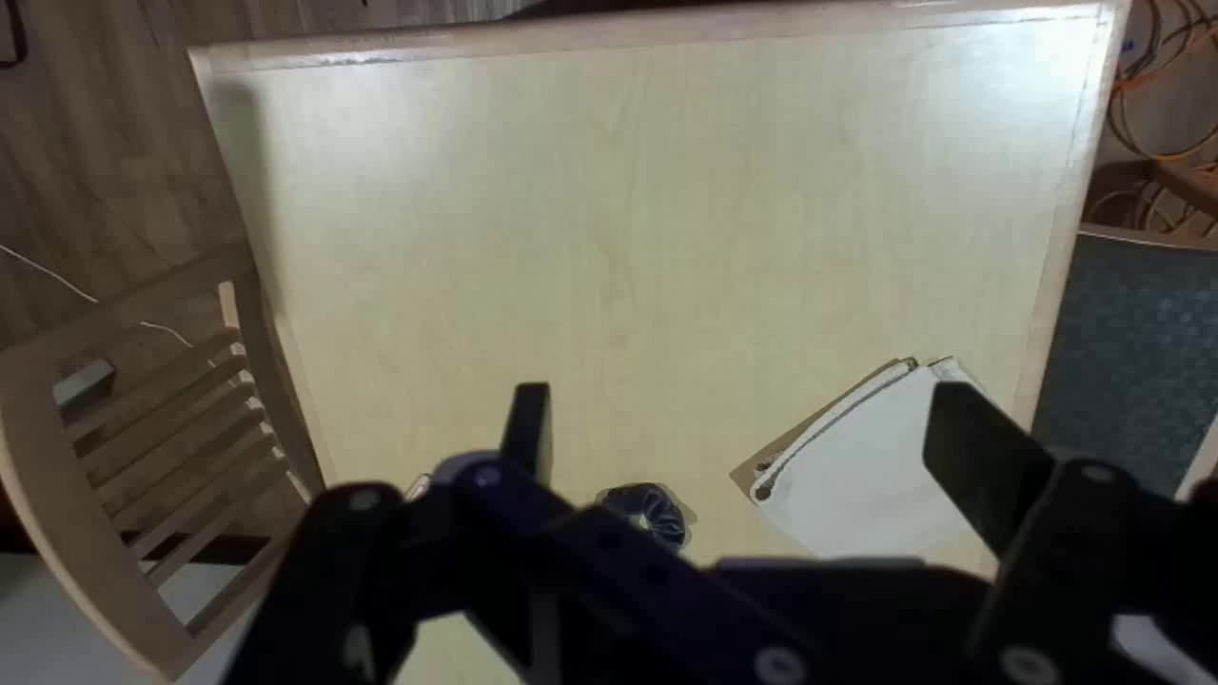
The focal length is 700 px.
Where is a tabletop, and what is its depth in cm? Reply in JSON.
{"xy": [618, 238], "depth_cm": 62.4}
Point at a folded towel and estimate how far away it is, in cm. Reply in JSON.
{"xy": [867, 475], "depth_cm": 68.8}
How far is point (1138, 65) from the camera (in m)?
1.13
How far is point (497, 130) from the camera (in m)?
0.60
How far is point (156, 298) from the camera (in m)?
0.87
